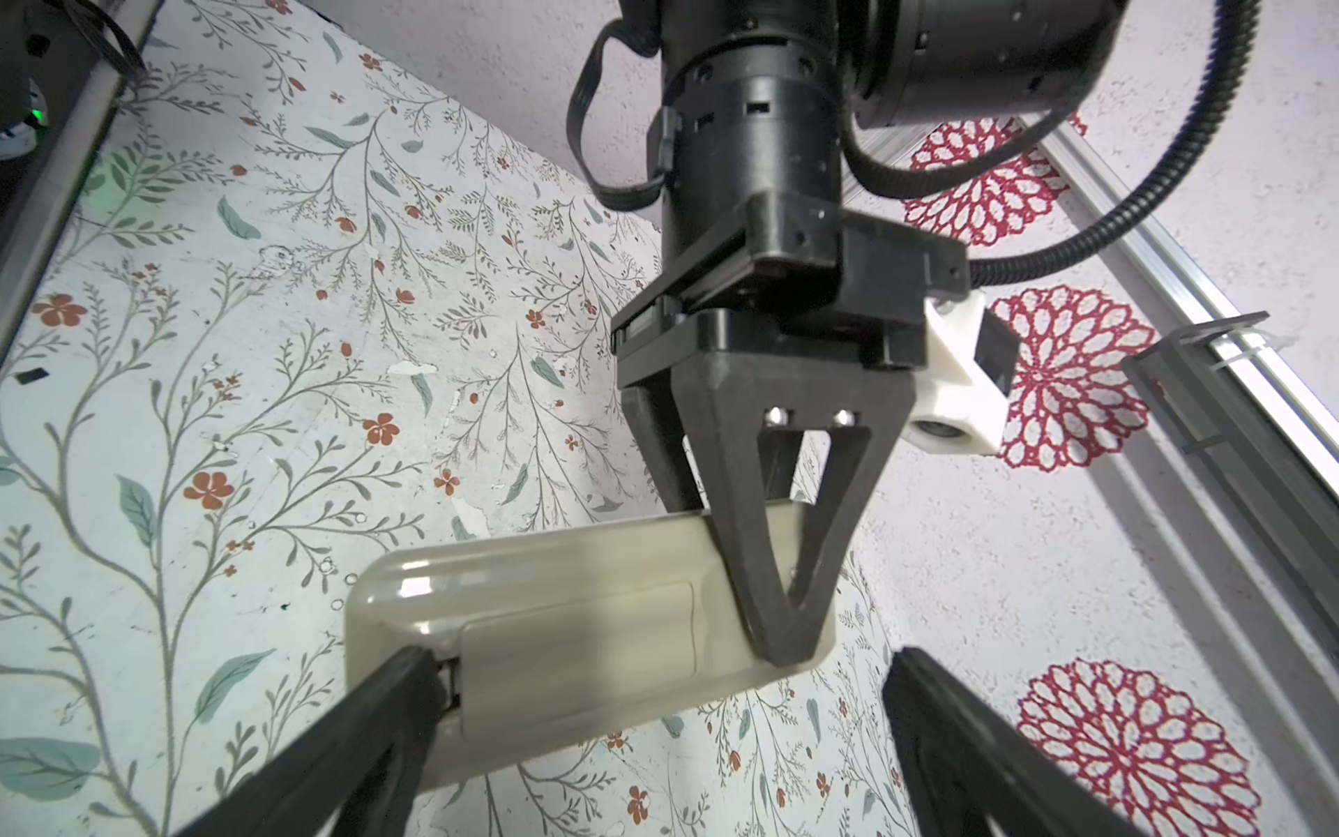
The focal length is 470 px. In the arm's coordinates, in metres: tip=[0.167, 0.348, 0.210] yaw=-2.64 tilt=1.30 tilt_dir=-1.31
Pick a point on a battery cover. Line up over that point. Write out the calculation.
Battery cover: pixel (579, 646)
Spot straight below the gripper: (589, 698)
Offset right in the picture ≈ -0.006 m
Offset up in the picture ≈ 0.009 m
Picture right, in the arm's axes = (cos(yaw), sin(yaw)) = (cos(-2.64), sin(-2.64)) = (-0.877, -0.481)
Picture up, in the arm's axes = (-sin(yaw), cos(yaw)) = (0.481, -0.877)
Move = offset right × picture right + offset up × picture up = -0.006 × (-0.877, -0.481) + 0.009 × (0.481, -0.877) = (0.010, -0.005) m
Goal = tip + move = (0.167, 0.348) + (0.010, -0.005) = (0.177, 0.343) m
Length of the move = √(0.010² + (-0.005)²) = 0.011 m
Lined up before moving (within 0.02 m)? 0.011 < 0.02, so yes
